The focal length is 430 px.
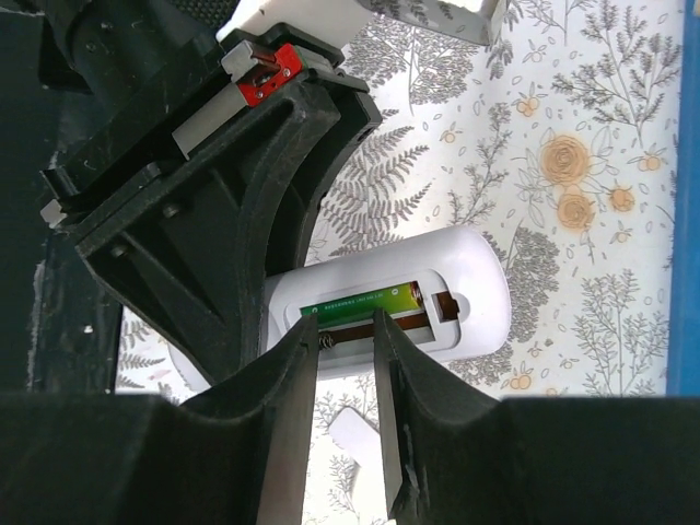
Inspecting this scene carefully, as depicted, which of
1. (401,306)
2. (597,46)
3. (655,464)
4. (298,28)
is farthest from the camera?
(597,46)

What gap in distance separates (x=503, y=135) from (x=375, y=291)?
0.250 metres

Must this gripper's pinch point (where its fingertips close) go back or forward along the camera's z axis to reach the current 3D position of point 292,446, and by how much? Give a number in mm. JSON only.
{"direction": "back", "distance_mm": 61}

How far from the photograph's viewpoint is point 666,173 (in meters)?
0.339

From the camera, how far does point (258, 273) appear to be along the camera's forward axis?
14.5 cm

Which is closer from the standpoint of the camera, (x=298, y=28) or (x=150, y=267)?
(x=298, y=28)

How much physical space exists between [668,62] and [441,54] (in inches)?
7.13

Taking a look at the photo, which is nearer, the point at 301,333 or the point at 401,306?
the point at 301,333

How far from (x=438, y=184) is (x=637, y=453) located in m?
0.321

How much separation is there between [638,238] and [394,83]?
230mm

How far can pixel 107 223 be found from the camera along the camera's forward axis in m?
0.136

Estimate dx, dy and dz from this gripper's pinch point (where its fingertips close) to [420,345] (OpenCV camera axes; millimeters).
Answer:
(25, 7, -7)

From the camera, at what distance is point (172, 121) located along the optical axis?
0.401 ft

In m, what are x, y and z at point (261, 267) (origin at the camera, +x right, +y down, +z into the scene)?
(-0.030, 0.000, 0.147)

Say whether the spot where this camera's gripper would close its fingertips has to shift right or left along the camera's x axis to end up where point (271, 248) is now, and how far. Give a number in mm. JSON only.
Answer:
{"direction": "left", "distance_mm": 30}

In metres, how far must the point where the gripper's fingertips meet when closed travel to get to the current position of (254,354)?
0.038

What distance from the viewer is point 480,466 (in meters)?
0.043

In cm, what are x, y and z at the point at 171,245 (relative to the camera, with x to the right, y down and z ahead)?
(-6.2, -0.7, 14.7)

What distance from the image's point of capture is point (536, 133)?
33.8 cm

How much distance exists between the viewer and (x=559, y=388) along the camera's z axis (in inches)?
13.44

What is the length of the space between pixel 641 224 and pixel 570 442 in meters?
0.379

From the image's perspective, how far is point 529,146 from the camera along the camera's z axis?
33.8 centimetres

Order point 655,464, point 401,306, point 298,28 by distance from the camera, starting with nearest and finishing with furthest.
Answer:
point 655,464, point 298,28, point 401,306

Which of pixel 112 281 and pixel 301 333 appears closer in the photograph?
pixel 301 333

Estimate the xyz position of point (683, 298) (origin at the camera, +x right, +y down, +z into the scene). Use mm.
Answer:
(259, 24, 331)

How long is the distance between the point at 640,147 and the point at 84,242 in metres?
0.385

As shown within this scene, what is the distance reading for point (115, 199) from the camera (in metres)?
0.132
